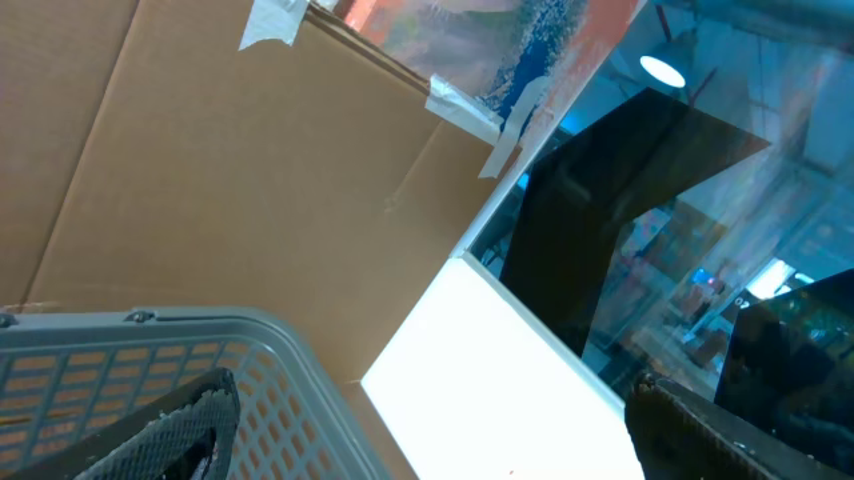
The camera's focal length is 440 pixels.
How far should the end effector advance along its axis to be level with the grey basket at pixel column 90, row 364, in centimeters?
Something like 23 centimeters.
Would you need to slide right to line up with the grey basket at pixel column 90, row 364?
no
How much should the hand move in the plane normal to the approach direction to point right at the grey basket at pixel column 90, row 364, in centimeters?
It's 31 centimeters left and 20 centimeters down.
